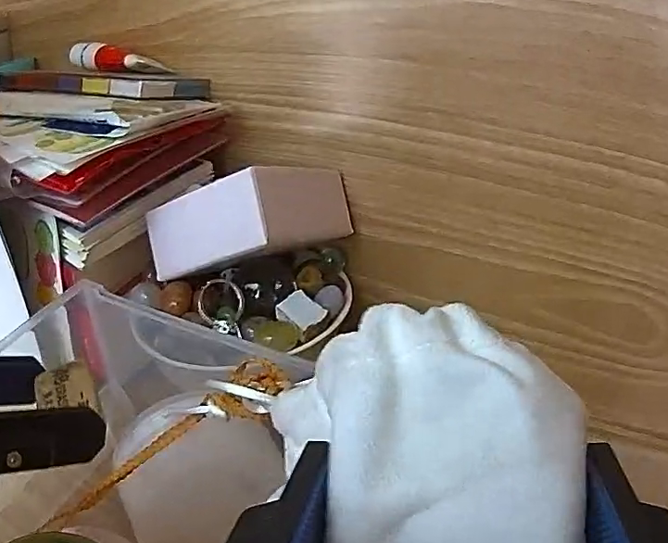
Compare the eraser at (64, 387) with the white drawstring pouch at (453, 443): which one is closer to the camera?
the white drawstring pouch
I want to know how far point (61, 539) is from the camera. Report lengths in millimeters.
119 mm
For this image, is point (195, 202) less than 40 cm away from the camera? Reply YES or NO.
YES
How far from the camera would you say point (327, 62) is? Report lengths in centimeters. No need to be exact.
27 cm
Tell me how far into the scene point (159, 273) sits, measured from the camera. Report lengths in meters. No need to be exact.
0.27 m
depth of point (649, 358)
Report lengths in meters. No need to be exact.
0.24 m
